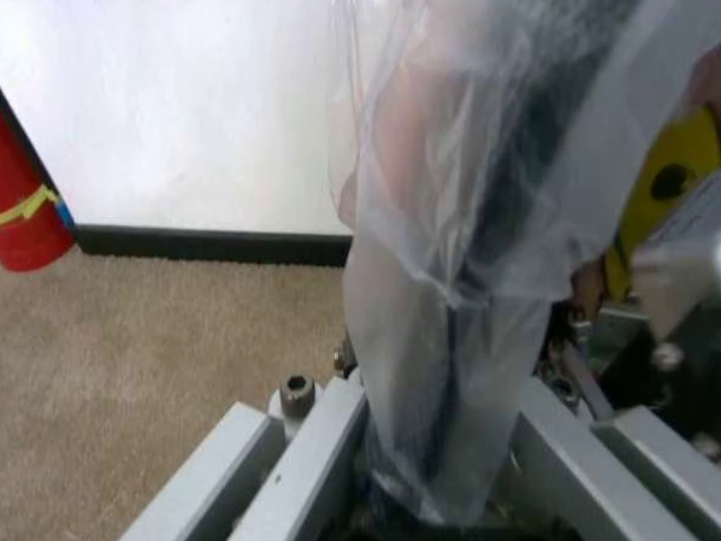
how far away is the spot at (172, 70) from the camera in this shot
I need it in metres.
0.496 metres
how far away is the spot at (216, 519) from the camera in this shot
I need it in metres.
0.067 metres
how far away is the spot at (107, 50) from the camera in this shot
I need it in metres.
0.490 metres
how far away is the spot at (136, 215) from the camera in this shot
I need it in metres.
0.631 metres
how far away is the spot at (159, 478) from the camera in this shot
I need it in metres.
0.465 metres
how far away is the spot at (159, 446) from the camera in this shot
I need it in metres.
0.486 metres
